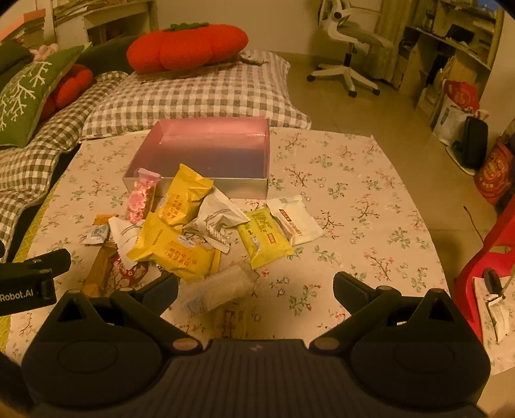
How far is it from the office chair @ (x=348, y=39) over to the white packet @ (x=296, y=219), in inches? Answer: ~59.6 inches
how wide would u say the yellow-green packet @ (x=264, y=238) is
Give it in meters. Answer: ~0.056 meters
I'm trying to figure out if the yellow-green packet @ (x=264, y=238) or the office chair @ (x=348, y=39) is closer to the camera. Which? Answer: the yellow-green packet
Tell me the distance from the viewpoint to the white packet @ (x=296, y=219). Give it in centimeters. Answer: ~35.4 centimeters
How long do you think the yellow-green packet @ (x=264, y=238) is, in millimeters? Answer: ~80 millimeters
